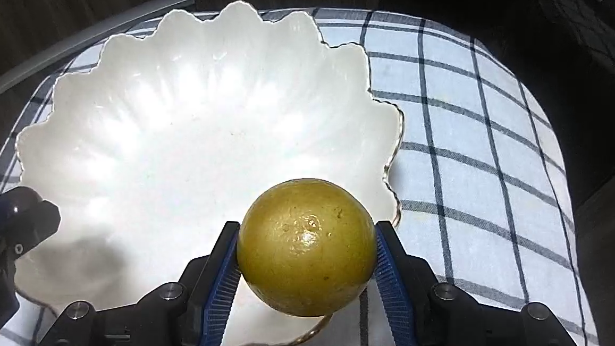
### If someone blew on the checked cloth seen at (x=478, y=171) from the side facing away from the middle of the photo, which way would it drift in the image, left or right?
Left.

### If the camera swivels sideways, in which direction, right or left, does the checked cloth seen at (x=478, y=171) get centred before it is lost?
Right.

